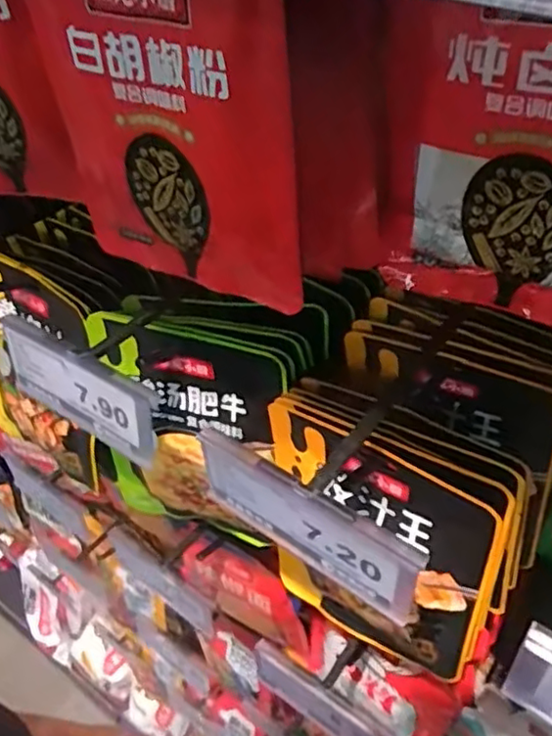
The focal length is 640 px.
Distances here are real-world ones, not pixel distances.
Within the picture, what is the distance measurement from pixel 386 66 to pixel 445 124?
32mm

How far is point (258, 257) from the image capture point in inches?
10.50

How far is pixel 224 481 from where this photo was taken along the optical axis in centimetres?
27.9

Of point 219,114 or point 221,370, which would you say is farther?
point 221,370

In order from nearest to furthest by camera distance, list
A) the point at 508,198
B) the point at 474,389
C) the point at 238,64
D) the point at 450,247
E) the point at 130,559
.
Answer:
the point at 238,64 < the point at 508,198 < the point at 450,247 < the point at 474,389 < the point at 130,559

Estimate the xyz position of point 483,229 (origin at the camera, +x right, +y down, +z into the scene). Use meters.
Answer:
(0.084, -0.057, 0.259)

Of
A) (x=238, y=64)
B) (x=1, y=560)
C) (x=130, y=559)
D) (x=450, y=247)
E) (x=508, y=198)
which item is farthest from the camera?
(x=1, y=560)

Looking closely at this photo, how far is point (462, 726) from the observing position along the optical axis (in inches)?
20.81

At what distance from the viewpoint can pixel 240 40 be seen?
209 millimetres

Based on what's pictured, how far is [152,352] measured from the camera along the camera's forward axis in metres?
0.367

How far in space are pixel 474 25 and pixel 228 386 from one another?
0.749ft

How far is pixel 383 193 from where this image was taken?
276mm

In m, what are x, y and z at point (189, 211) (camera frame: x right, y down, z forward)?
(-0.037, -0.067, 0.272)

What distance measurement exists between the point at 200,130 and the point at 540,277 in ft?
0.486

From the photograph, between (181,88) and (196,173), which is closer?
(181,88)

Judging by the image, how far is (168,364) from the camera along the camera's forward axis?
1.241ft

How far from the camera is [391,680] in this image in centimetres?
50.2

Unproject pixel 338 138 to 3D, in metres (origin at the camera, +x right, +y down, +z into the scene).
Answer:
(0.025, -0.093, 0.257)

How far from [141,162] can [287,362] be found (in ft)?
0.446

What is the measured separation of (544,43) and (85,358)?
0.226m

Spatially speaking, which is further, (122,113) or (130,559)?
(130,559)

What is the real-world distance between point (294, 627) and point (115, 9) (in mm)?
510
